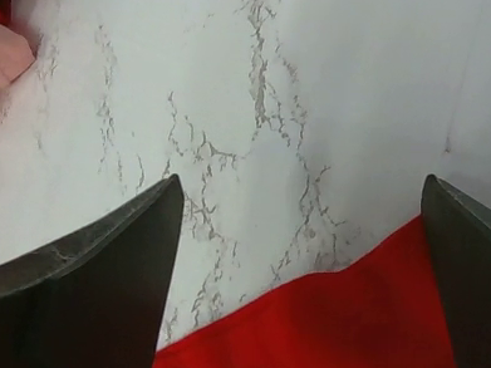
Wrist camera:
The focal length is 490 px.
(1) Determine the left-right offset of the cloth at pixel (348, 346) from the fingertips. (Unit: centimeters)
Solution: right: 1.5
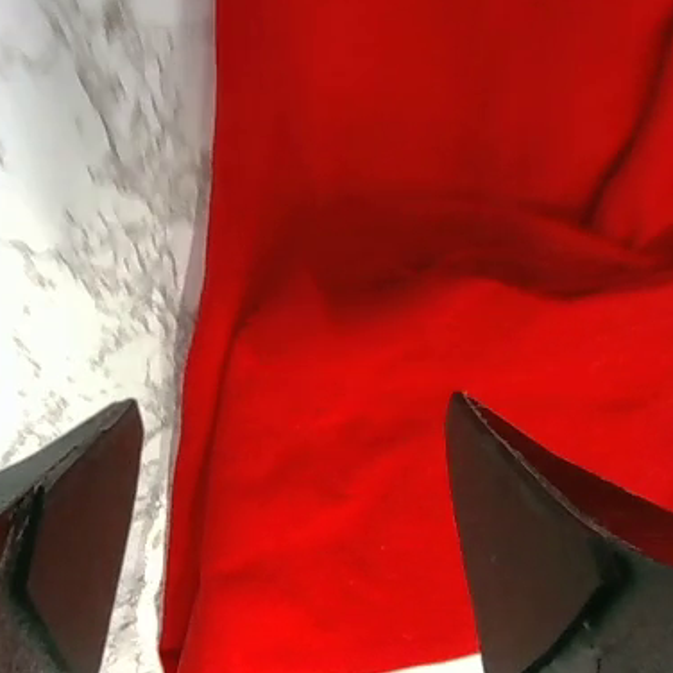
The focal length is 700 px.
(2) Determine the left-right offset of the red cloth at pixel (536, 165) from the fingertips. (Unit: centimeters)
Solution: right: 6.6
